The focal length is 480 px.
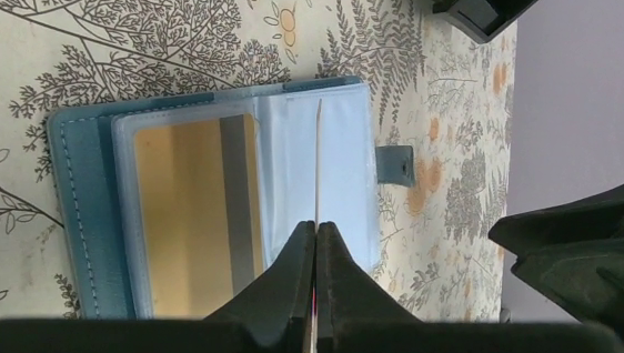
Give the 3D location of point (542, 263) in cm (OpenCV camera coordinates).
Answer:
(10.2, 3.8, 20.7)

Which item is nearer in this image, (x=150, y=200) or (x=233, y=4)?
(x=150, y=200)

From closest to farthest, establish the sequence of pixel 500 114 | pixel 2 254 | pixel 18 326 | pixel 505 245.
pixel 18 326 < pixel 2 254 < pixel 505 245 < pixel 500 114

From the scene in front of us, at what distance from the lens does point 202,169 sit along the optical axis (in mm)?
159

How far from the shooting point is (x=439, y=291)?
1.420 feet

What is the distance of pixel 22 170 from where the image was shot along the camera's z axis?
12.3 cm

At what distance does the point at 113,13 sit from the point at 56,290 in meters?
0.08

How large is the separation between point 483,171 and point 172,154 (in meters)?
0.47

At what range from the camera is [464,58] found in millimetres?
450

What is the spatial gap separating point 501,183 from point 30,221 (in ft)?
1.98

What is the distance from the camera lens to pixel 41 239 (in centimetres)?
12.8

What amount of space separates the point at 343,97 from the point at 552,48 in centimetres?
58.9

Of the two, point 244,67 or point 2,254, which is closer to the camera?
point 2,254

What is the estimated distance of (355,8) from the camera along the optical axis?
0.26m

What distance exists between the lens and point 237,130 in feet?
0.56

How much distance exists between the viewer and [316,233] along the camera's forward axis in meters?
0.13

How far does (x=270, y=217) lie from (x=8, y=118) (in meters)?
0.10

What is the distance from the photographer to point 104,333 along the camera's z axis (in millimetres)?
33

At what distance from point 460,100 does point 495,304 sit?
35.0 cm

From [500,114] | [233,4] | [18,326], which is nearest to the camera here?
[18,326]

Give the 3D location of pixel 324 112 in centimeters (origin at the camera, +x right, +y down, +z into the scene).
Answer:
(0.6, -2.8, 20.8)

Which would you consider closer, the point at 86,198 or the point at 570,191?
the point at 86,198

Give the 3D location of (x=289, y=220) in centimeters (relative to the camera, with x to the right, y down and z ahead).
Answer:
(-0.9, 1.8, 20.3)
